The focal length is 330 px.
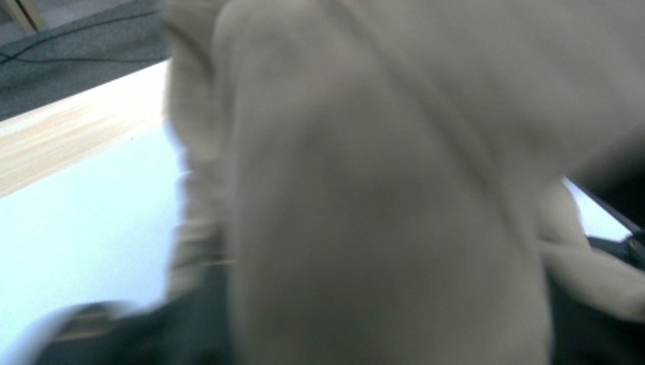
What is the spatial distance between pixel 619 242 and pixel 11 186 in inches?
21.44

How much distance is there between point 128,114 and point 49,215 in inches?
5.51

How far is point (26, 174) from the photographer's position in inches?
12.52

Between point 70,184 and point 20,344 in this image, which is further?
point 70,184

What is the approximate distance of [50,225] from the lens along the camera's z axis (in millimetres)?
286

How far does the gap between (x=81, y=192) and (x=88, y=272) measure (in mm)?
79

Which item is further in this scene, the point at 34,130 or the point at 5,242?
the point at 34,130

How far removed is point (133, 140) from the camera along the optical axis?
1.120 ft

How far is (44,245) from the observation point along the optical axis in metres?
0.278

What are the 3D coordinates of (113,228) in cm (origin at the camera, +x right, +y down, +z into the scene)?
(-18.9, 4.2, 29.6)

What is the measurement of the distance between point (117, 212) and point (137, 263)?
0.179 ft

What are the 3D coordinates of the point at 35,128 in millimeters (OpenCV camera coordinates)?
(-304, -58, 347)

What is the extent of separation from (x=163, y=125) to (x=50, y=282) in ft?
0.580

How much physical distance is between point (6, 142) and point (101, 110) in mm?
89

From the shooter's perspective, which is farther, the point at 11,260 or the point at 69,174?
the point at 69,174

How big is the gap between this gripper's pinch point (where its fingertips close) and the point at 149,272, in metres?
0.245

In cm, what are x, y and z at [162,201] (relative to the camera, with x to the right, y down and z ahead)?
(-15.5, 1.8, 31.7)

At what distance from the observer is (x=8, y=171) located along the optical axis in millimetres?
315

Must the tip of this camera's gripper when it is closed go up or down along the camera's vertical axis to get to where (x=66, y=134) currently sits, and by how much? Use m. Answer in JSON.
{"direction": "up", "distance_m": 0.059}

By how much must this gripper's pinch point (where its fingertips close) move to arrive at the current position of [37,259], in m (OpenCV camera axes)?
(-0.247, 0.056, 0.159)

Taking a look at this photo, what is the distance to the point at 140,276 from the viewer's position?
11.11 inches

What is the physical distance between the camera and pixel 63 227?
0.288 metres

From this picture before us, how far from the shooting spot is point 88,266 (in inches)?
10.92

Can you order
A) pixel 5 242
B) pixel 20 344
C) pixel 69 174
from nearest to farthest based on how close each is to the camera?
1. pixel 20 344
2. pixel 5 242
3. pixel 69 174

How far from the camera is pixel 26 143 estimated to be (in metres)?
0.336

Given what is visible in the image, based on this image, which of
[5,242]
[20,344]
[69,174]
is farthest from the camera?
[69,174]
